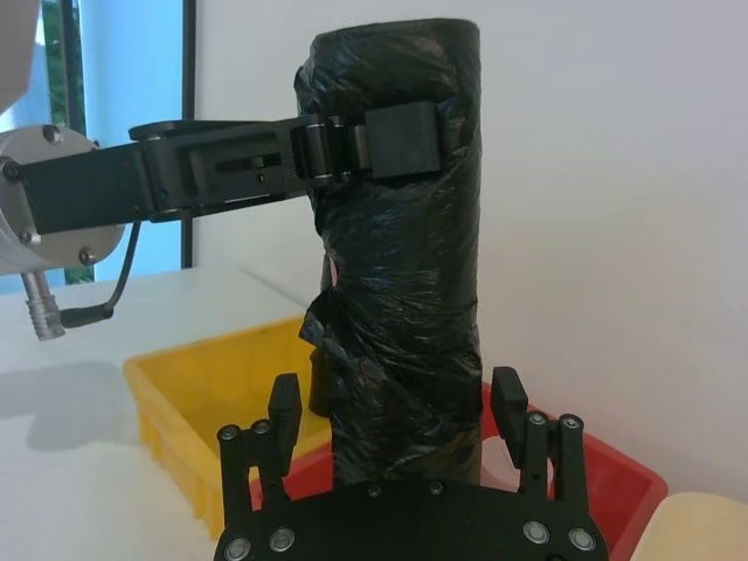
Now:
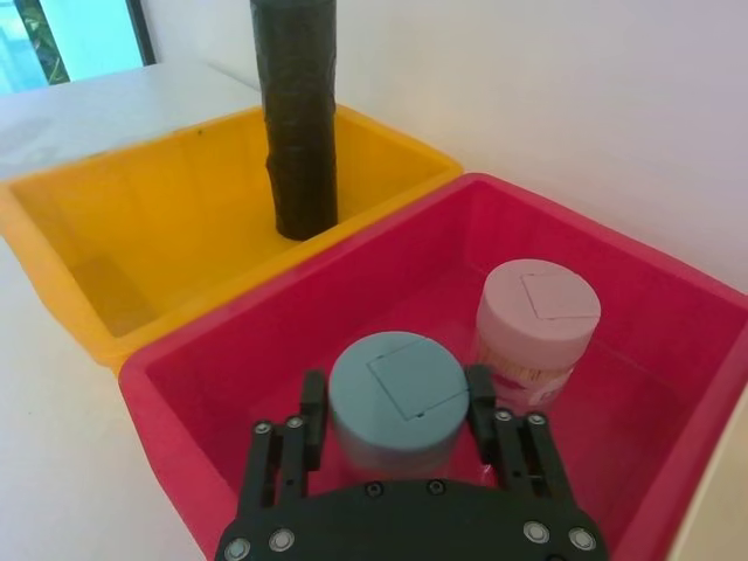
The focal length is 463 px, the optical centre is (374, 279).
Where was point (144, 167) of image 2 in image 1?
[221, 354]
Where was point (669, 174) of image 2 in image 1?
[594, 385]
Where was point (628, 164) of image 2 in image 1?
[566, 376]
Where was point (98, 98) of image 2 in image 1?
[157, 292]
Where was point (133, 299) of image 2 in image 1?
hidden
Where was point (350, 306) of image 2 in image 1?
hidden
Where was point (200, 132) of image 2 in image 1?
[263, 332]
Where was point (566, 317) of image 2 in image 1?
hidden
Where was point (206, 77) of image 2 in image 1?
[241, 282]
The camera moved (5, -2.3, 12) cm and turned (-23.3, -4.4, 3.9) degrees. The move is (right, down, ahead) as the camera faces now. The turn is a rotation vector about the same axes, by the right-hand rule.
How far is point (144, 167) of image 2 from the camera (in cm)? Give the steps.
Same point in image 1: (221, 354)
Lens distortion: small
With the camera's turn undone = (221, 354) rotated by (23.3, 4.4, -3.9) degrees = (257, 172)
Parallax in x = 257 - 144 = 113 px
Pixels from centre = 257 - 374 = -117 px
Depth = (focal length · move right - pixels from centre · move ahead) / parallax = (463 · 5 - (-117) · 12) / 113 = (2315 - (-1404)) / 113 = 3719 / 113 = 32.9 cm
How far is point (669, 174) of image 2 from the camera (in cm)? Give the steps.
Same point in image 1: (594, 385)
Lens distortion: small
With the camera's turn undone = (594, 385) rotated by (23.3, 4.4, -3.9) degrees = (639, 177)
Parallax in x = 639 - 669 = -30 px
Pixels from centre = 639 - 374 = 265 px
Depth = (focal length · move right - pixels from centre · move ahead) / parallax = (463 · 5 - 265 · 12) / (-30) = (2315 - 3180) / (-30) = -865 / (-30) = 28.8 cm
